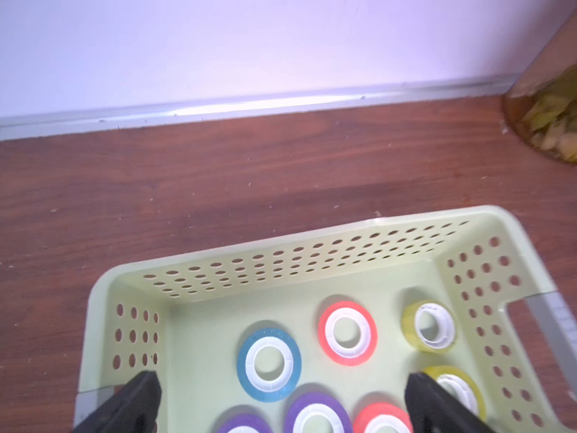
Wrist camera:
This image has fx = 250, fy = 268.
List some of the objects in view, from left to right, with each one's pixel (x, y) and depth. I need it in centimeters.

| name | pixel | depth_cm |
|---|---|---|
| blue tape roll | [259, 395] | 19.6 |
| red tape roll | [357, 355] | 21.3 |
| yellow tape roll | [445, 338] | 21.7 |
| yellow tape roll | [458, 383] | 20.6 |

